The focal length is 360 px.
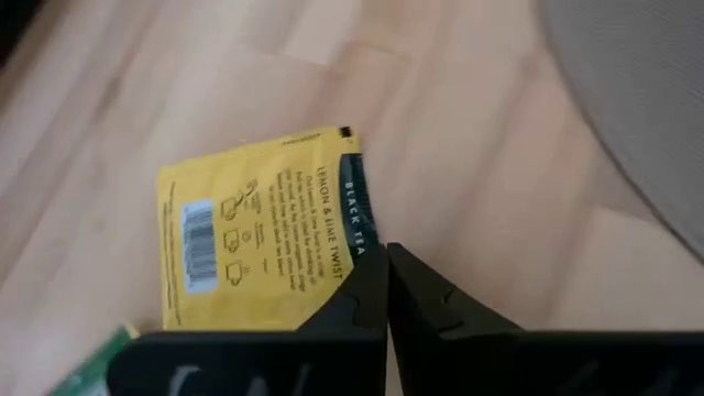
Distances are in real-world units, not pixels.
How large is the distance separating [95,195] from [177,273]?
4.7 centimetres

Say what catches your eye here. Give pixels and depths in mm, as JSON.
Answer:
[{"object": "loose yellow sachet", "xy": [259, 230], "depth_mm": 113}]

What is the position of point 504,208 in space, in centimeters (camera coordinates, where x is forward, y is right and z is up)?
(10.2, 4.3, -0.2)

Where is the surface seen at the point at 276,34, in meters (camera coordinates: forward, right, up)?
(0.128, -0.028, 0.060)

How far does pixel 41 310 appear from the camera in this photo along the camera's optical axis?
0.403ft

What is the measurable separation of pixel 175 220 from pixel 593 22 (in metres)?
0.146

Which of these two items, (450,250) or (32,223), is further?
(32,223)

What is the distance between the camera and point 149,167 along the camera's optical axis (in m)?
0.127

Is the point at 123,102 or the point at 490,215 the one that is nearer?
the point at 490,215

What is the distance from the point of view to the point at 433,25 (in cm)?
11.7

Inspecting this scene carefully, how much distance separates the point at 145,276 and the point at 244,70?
3.10 inches

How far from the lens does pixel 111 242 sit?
0.123 metres

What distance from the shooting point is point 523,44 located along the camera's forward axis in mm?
110

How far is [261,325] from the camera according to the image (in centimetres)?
10.6

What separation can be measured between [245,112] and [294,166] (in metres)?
0.028

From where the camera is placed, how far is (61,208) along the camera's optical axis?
0.130 metres

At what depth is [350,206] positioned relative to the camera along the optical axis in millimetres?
109
